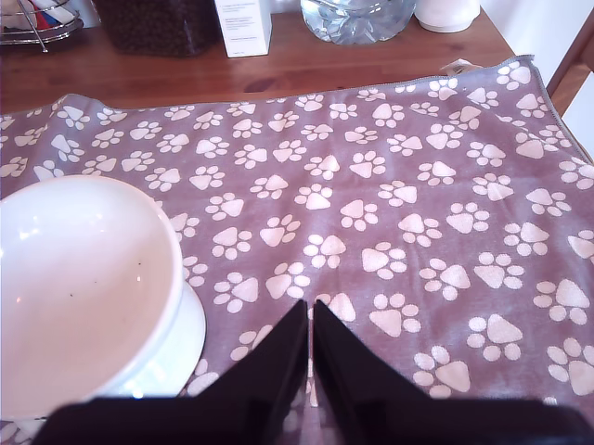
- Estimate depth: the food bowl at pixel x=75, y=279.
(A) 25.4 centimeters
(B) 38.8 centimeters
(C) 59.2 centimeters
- (A) 25.4 centimeters
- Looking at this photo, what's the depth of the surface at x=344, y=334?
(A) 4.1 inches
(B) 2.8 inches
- (A) 4.1 inches
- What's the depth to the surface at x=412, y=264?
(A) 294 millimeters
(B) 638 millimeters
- (A) 294 millimeters
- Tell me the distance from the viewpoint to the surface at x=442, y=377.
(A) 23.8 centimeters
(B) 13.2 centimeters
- (A) 23.8 centimeters
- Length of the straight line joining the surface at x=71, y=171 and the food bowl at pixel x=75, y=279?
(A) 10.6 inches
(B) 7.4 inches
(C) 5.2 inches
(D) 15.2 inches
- (B) 7.4 inches
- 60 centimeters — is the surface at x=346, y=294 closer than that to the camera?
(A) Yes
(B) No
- (A) Yes
